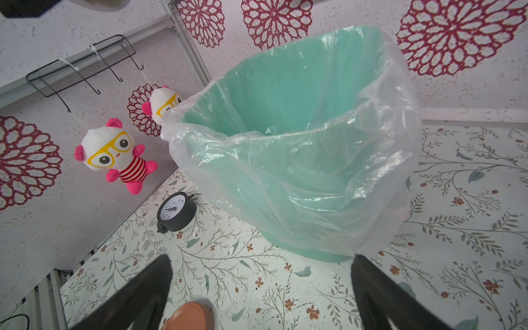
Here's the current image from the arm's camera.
In the wrist image, what vertical offset does the brown lid at <191, 316> have from the end effector's pointing axis?
Answer:
258 mm down
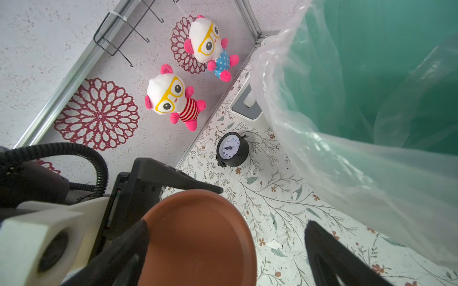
In the wrist image, what vertical offset does the brown lid at <201, 247> have from the end effector's pointing axis?
Answer:
11 mm down
